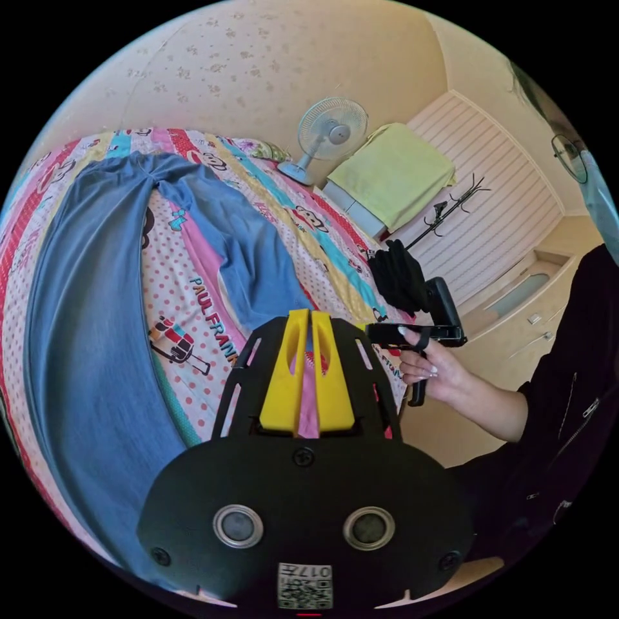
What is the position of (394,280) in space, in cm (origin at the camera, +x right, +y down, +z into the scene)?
(33.8, -14.3, 69.6)

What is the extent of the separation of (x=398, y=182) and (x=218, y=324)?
2090 millimetres

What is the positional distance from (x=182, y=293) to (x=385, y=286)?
0.715 meters

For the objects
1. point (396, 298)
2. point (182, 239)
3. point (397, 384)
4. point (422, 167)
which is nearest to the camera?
point (182, 239)

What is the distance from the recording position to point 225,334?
283 mm

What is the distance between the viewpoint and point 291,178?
94.4 cm

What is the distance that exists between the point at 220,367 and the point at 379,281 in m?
0.710

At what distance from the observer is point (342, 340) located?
3.88 inches

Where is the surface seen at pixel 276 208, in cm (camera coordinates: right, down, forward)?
(-13.2, -39.6, 59.9)

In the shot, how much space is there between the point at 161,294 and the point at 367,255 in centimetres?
87.8

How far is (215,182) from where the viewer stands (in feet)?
1.427

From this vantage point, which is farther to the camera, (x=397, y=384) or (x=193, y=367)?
(x=397, y=384)

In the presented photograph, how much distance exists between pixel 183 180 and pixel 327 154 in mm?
992

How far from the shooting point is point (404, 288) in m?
0.671

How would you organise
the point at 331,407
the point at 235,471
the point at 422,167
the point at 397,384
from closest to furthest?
1. the point at 235,471
2. the point at 331,407
3. the point at 397,384
4. the point at 422,167

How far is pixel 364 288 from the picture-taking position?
0.667 metres

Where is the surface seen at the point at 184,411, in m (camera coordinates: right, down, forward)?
(-0.161, 0.120, 0.177)

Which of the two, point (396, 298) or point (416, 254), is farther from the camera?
point (416, 254)

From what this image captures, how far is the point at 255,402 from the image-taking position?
0.067 m

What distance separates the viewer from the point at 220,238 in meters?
0.331

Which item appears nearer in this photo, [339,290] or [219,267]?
[219,267]

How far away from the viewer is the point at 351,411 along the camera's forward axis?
0.215ft

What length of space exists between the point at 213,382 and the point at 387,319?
597 millimetres
